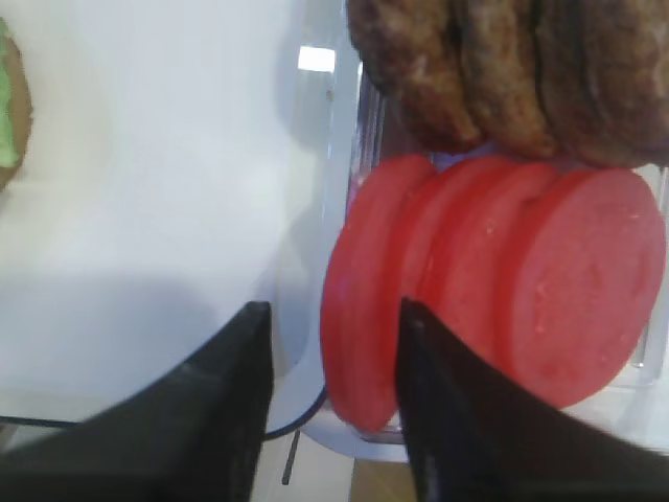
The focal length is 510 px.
The gap between the jaw tips and the round red tomato slices at 491,288 is about 5.3 cm.
